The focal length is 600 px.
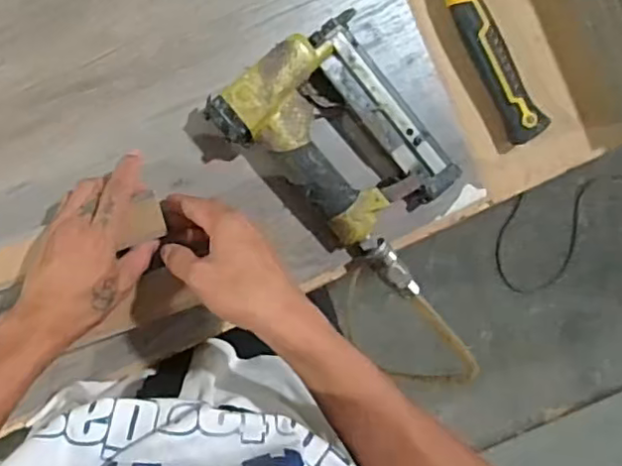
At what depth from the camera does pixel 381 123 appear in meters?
0.54

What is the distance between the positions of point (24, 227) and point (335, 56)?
0.30m

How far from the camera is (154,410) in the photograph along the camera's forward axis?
384mm

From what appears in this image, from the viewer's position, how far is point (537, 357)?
5.728 feet

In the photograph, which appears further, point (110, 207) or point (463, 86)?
point (463, 86)

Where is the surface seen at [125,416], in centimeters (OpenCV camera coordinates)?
(-12.2, 11.9, 37.3)

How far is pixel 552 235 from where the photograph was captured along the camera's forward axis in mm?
1707

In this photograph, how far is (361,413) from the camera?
0.41 m

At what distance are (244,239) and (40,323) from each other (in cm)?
16.1

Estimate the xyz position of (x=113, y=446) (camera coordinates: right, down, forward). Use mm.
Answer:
(-126, 134, 362)

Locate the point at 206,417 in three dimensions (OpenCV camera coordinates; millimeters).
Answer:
(-68, 116, 372)

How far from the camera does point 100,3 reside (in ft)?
1.59

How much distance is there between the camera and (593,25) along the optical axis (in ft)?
1.98

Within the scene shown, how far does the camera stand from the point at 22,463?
1.101 ft

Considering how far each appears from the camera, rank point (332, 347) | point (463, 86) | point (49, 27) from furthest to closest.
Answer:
point (463, 86) → point (49, 27) → point (332, 347)

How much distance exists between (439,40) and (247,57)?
0.578 ft

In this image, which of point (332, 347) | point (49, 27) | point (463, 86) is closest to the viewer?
point (332, 347)

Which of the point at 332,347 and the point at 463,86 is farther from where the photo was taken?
the point at 463,86

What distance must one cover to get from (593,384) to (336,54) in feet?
5.13

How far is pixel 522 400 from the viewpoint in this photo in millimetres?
1734

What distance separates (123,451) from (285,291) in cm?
14.6
